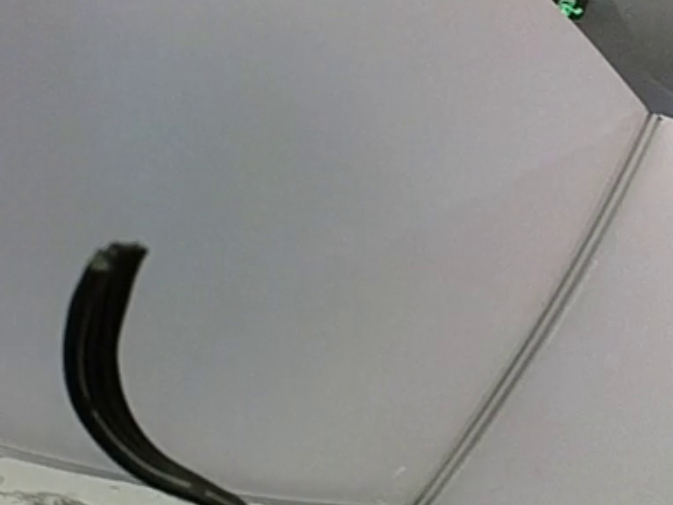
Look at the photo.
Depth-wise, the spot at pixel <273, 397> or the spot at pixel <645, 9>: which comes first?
spot at pixel <273, 397>
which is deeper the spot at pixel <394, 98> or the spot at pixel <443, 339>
spot at pixel <443, 339>
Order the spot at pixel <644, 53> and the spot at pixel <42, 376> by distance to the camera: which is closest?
spot at pixel <42, 376>
